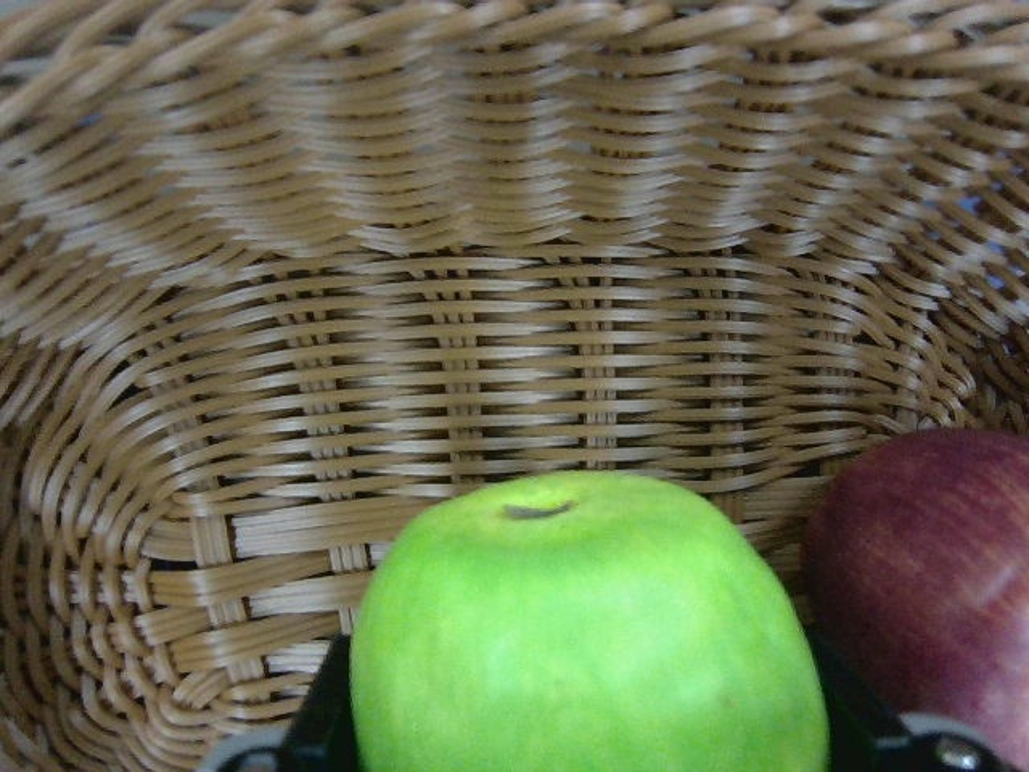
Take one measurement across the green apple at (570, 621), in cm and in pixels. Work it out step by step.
Real size ≈ 7.9 cm
Endpoints: (357, 621), (798, 621)
Size in the image = 798 - 357 = 441 px
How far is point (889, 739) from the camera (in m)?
0.11
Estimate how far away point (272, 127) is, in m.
0.14
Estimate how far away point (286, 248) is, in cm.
16.9
